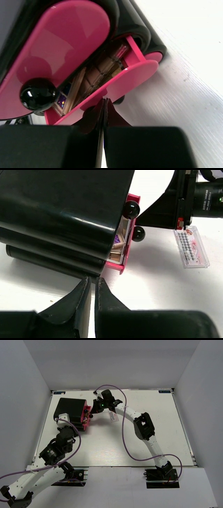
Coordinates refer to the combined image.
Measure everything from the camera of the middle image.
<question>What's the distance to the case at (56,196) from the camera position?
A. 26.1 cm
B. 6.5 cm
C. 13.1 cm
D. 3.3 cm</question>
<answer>A</answer>
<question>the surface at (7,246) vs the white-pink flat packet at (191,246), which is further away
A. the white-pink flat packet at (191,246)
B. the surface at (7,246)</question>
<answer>A</answer>
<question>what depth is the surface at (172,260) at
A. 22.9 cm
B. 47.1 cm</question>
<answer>B</answer>
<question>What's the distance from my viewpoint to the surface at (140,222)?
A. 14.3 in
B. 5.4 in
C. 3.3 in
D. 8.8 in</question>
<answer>A</answer>
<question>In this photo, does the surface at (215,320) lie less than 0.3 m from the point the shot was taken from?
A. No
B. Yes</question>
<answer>A</answer>
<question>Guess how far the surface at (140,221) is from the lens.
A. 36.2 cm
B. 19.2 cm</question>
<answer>A</answer>
